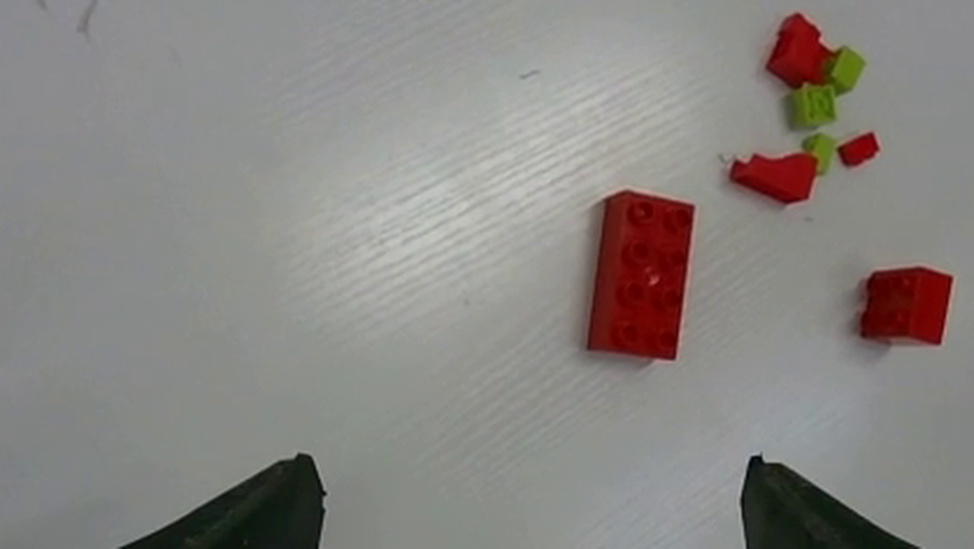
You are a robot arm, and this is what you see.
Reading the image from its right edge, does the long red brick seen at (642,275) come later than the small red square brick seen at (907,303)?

Yes

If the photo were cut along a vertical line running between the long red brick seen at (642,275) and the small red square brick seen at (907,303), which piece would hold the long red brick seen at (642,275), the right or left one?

Left

